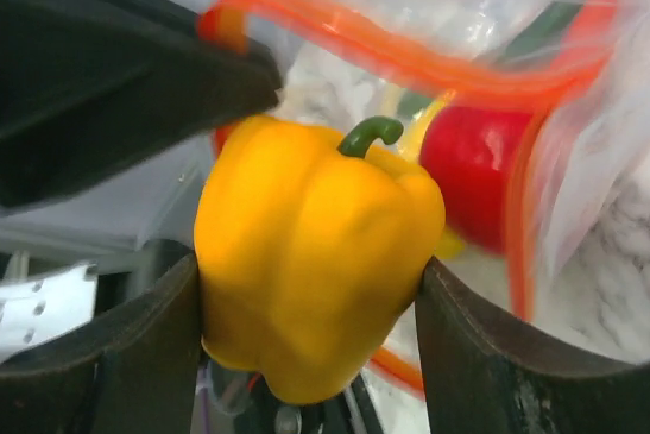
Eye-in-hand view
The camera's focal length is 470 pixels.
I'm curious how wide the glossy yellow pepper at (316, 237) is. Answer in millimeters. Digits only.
64
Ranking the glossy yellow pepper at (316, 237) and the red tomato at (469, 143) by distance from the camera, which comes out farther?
red tomato
